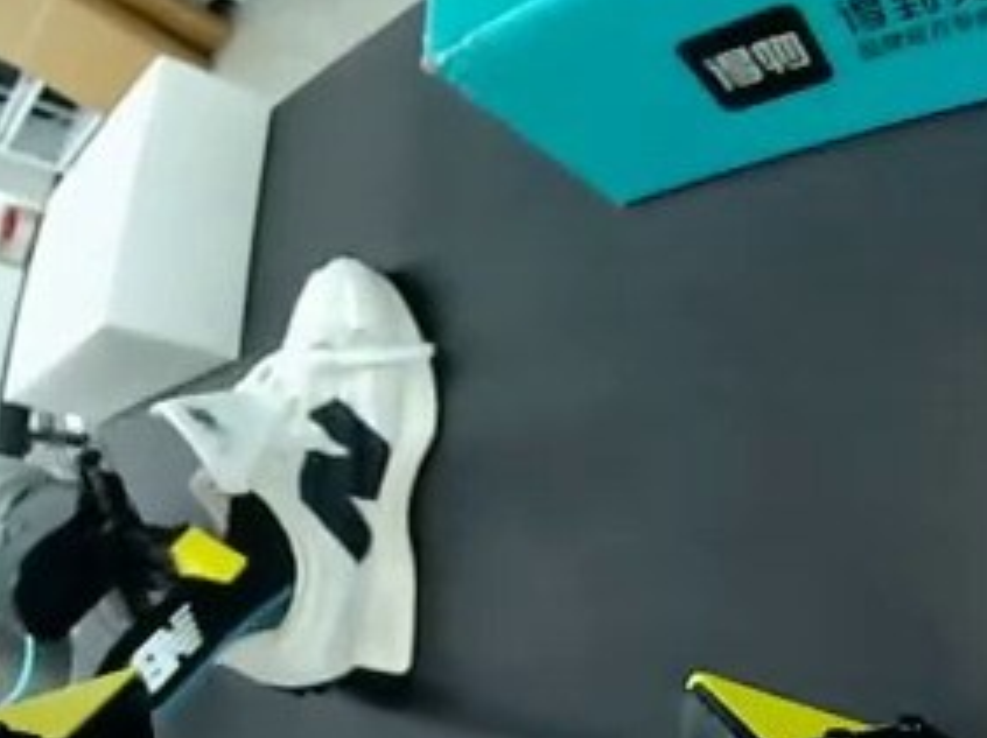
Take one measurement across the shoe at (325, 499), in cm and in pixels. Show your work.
Actual size ≈ 21.5 cm
Endpoints: (283, 338), (371, 670)
Apparent size = √((371 - 283)² + (670 - 338)²) = 343 px
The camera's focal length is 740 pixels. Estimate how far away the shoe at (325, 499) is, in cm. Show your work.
Depth = focal length × actual size / apparent size = 740 × 21.5 / 343 = 46.4 cm
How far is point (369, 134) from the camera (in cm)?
60.4
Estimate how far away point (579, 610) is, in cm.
37.3
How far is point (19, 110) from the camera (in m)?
3.902
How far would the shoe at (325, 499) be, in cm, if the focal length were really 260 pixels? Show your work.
Depth = focal length × actual size / apparent size = 260 × 21.5 / 343 = 16.3 cm
